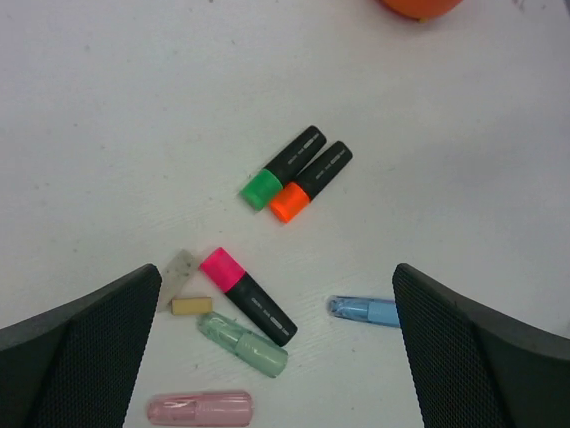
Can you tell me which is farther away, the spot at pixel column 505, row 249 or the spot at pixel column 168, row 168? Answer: the spot at pixel column 505, row 249
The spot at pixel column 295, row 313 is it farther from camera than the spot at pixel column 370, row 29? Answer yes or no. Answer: no
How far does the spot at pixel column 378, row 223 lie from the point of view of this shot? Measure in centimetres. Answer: 41.2 cm
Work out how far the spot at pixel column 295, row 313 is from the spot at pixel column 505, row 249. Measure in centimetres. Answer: 27.9 cm
